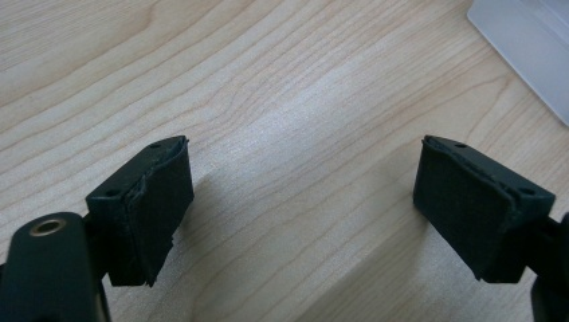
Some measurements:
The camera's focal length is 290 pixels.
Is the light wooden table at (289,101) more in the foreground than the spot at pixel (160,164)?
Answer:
no
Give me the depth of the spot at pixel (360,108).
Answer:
about 11.8 centimetres
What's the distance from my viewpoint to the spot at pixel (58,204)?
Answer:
about 10.0 centimetres
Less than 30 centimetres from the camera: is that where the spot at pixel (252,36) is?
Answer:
yes
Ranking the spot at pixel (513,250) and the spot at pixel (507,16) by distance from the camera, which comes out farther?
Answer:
the spot at pixel (507,16)
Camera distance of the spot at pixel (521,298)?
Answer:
about 8.9 centimetres
